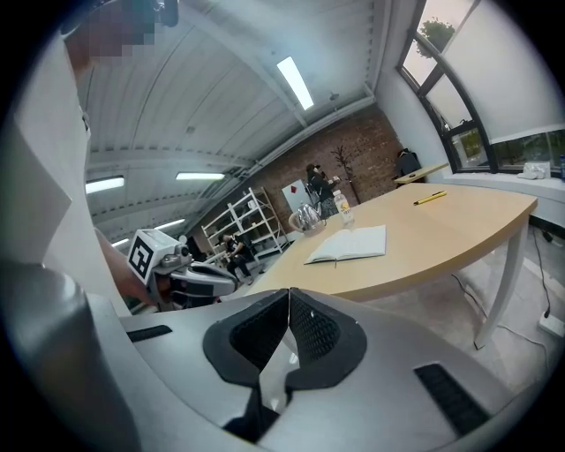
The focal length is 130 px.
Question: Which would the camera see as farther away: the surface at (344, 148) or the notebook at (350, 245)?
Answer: surface at (344, 148)

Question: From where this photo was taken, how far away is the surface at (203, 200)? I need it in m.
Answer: 4.2

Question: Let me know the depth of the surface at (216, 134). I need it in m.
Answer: 2.1

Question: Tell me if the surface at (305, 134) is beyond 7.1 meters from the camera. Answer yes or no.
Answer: No

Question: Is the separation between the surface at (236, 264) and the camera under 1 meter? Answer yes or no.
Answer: No

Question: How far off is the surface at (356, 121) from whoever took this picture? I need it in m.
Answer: 2.5

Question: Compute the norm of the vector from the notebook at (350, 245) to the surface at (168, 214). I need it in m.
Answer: 5.4

